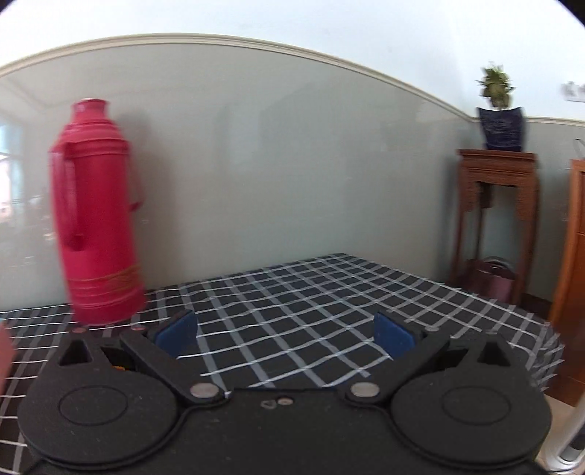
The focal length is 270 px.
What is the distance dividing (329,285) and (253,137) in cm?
35.4

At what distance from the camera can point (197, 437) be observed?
0.135 feet

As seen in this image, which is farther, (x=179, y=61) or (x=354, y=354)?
(x=179, y=61)

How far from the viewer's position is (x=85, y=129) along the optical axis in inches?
11.62

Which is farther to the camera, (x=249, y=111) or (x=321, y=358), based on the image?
(x=249, y=111)

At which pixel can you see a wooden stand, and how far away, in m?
[498, 175], 0.678 m

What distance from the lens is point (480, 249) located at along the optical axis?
1024 mm

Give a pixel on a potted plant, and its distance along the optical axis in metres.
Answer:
(499, 117), 0.645 metres

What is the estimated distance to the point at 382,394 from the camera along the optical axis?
54 mm

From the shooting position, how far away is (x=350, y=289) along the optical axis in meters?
0.480

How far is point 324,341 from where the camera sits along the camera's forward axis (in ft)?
1.068

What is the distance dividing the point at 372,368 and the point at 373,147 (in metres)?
0.652

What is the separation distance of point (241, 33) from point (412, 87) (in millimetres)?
632

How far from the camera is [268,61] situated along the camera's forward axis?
0.539 m

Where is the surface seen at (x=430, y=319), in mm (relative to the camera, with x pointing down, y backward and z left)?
(103, -346, -210)

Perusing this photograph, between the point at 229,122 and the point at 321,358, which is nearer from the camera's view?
the point at 321,358

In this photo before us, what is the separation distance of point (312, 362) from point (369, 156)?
62.7 cm

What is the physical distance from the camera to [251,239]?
60.5 centimetres

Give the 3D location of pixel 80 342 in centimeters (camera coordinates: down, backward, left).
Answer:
(3.2, -6.8, 6.9)
